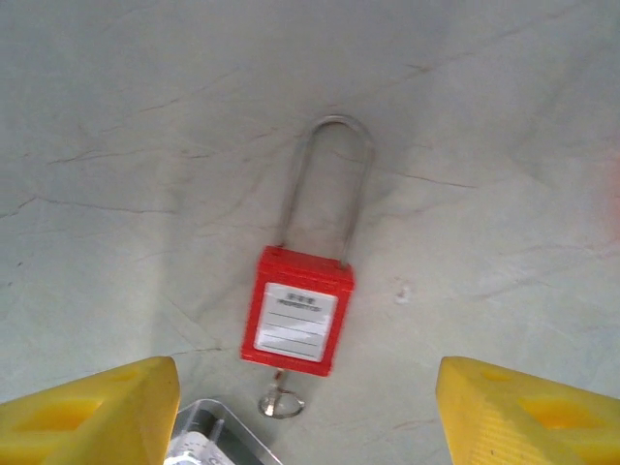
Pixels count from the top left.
(1) How much distance separates the camera from the spot at pixel <235, 109>? Use cm. Reply in plain English.
Solution: It's roughly 14.9 centimeters from the lens.
(2) What's the camera depth reading for the spot at pixel <257, 134>? Use cm. Reply in plain English.
Solution: Around 15.1 centimeters.
(3) If you stretched a string from the spot at pixel <235, 109> straight to the spot at pixel <584, 168>, how long would it be? Use cm. Reply in plain English.
Solution: roughly 14.1 centimeters
